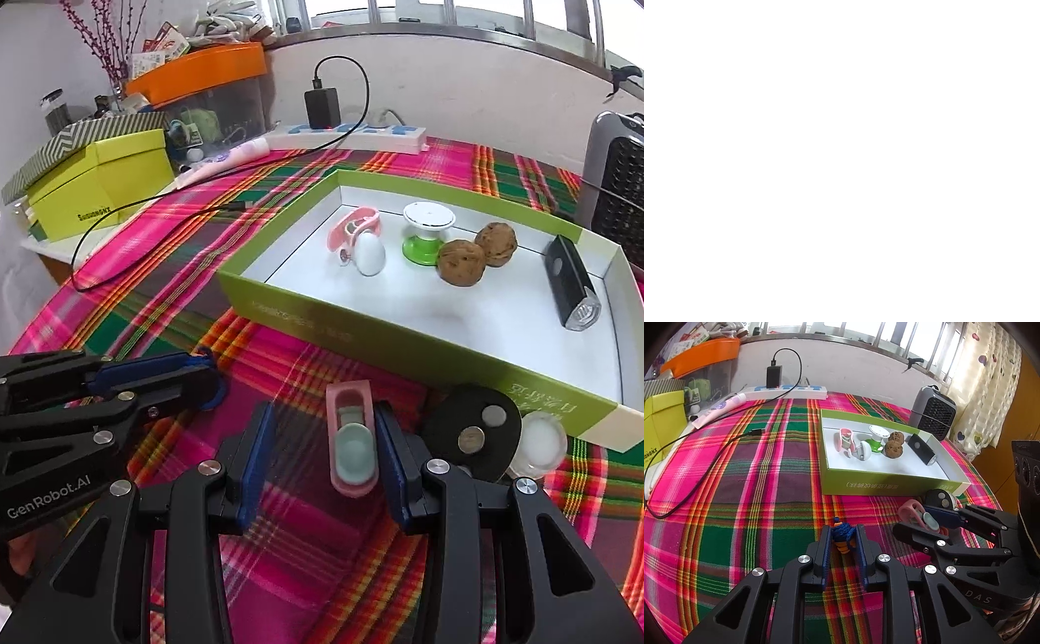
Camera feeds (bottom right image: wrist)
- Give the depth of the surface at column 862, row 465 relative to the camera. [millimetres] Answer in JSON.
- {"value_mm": 199}
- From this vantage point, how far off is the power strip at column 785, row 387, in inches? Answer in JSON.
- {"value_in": 12.6}
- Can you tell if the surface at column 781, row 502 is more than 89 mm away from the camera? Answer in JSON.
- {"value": true}
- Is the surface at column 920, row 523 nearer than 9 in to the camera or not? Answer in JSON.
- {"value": true}
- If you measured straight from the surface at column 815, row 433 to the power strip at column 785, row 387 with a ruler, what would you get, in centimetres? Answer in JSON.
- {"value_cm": 22.9}
